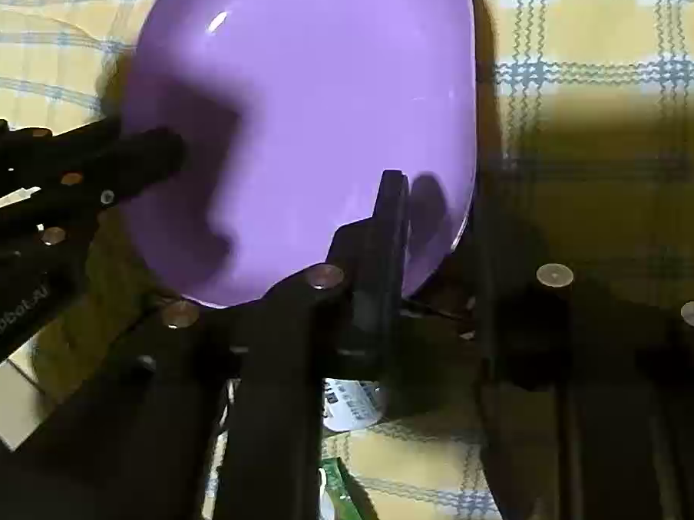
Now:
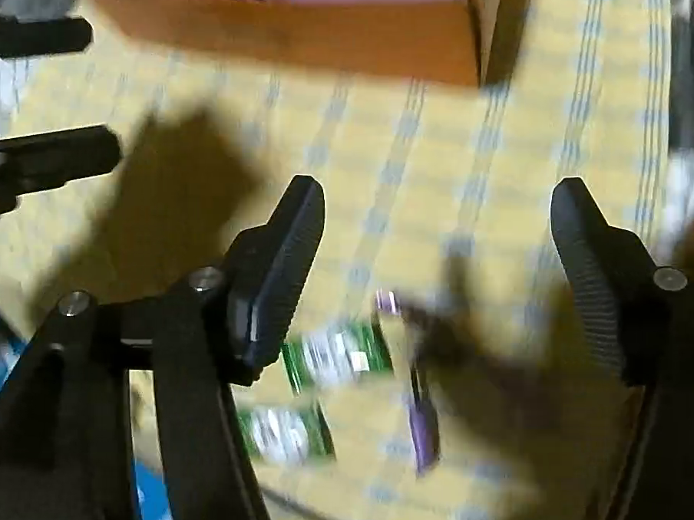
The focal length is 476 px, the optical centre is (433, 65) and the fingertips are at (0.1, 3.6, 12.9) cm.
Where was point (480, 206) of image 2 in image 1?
[541, 92]
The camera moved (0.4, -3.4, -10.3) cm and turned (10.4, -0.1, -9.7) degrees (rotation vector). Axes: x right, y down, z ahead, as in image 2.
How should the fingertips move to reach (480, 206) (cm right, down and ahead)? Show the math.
Match in image 1: (541, 92)
Lens distortion: small
Without the rotation = (541, 92) rotated by (-10.4, 0.1, 9.7) degrees = (531, 199)
Disparity in x = 531 − 480 = 51 px
Pixels from centre = 531 − 433 = 98 px
Depth = (focal length × move right − pixels from centre × move ahead) / disparity = (476 × 0.4 − 98 × (-10.3)) / 51 = (190.4 − (-1009.4)) / 51 = 1199.8 / 51 = 23.5 cm
Right of the camera ≈ 2.5 cm
Down from the camera ≈ 7.2 cm
From the fingertips = (right, down, depth) − fingertips = (2.5, 7.2, 23.5) − (0.1, 3.6, 12.9) = (2.4, 3.6, 10.6) cm
Would closing now pinch that exact spot? no
